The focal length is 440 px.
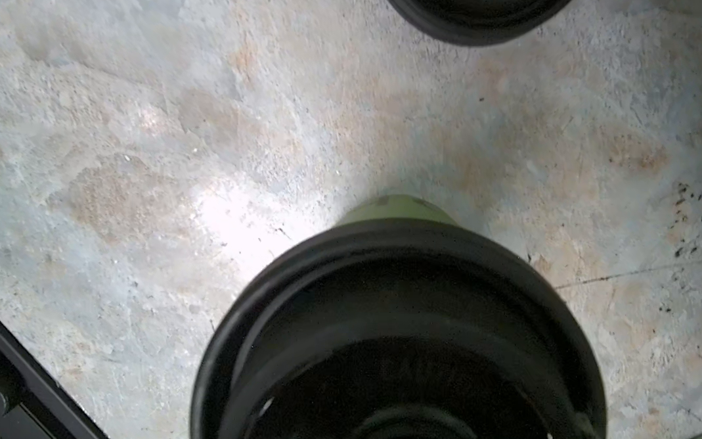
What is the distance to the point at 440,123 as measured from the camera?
0.601 ft

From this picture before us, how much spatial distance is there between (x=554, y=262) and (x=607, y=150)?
0.051 metres

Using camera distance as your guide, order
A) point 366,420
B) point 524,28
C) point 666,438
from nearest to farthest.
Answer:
point 366,420
point 524,28
point 666,438

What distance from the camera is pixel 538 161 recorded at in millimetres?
183

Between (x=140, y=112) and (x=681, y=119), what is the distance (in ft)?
0.744

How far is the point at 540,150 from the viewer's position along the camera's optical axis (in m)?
0.182

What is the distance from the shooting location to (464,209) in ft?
0.625

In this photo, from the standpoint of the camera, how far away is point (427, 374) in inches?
2.95

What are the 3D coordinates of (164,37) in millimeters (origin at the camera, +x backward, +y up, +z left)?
(-187, 69, 74)

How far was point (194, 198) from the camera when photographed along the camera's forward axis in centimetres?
20.1

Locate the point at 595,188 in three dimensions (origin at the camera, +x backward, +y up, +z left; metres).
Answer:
(-0.183, 0.012, -0.107)

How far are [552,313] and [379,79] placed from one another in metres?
0.125

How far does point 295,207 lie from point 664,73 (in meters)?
0.163

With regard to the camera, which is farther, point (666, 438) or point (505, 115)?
point (666, 438)

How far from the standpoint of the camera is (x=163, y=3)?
0.184 m

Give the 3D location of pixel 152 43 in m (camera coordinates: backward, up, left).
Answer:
(-0.188, 0.067, 0.079)

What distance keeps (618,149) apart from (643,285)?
6.1 centimetres

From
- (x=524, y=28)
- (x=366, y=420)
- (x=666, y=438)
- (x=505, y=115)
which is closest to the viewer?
(x=366, y=420)

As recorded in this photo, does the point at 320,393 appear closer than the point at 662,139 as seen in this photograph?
Yes

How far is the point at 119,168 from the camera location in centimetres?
20.1

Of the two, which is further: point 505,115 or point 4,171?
point 4,171

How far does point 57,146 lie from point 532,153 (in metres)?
0.202

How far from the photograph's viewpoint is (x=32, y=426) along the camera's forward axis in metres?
0.234
